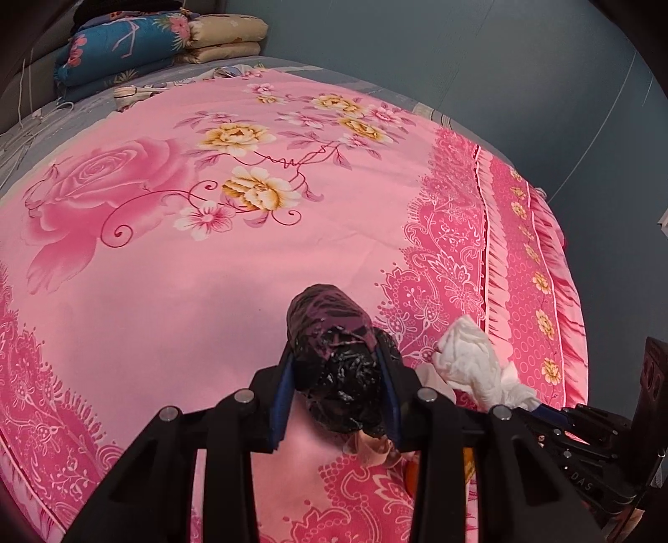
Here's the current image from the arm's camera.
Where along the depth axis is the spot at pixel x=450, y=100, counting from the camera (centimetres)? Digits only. 103.3
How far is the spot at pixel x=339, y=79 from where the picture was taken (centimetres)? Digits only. 95.8
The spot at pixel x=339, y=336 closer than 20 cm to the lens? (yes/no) yes
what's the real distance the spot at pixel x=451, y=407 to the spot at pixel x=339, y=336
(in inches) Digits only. 2.0
